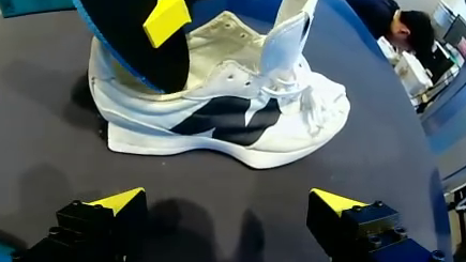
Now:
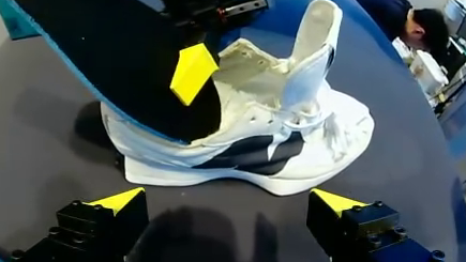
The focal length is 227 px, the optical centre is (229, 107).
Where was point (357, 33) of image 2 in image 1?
[341, 26]
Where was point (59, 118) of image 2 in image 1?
[47, 89]
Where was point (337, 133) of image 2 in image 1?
[314, 107]
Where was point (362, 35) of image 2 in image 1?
[346, 29]
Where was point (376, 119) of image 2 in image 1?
[353, 103]
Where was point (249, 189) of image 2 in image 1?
[226, 162]
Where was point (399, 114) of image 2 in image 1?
[377, 103]
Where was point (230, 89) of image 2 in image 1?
[213, 61]
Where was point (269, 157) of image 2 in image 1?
[246, 124]
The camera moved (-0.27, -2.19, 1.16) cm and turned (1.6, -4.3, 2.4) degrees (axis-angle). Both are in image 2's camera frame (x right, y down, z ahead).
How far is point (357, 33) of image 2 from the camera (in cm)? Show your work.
In image 1: (341, 26)
Lens distortion: too large to triangulate
Depth ~ 45.7 cm
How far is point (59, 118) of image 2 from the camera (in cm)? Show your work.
In image 1: (47, 89)
Lens distortion: too large to triangulate
Depth ~ 23.9 cm
